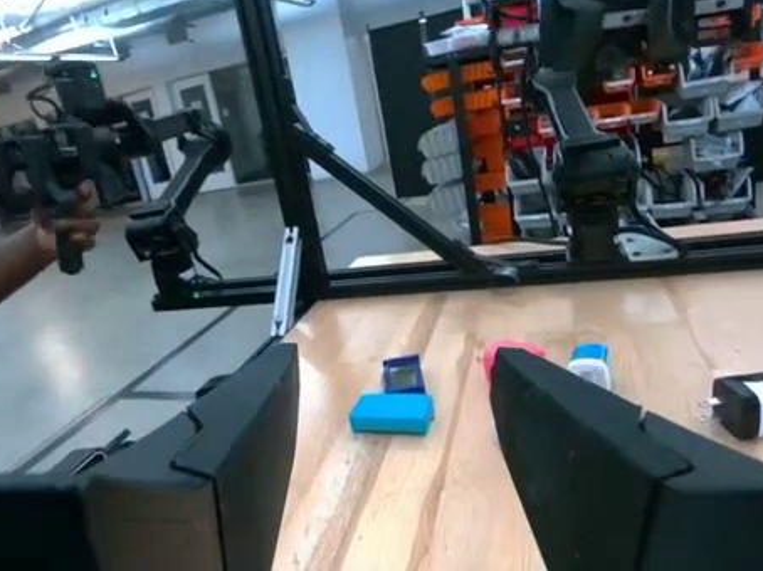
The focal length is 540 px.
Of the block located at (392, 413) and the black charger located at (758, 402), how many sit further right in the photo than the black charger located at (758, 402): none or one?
none
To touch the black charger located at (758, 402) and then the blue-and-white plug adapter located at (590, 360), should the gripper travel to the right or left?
left
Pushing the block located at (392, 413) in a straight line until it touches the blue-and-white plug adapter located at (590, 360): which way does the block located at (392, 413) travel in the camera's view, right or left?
right
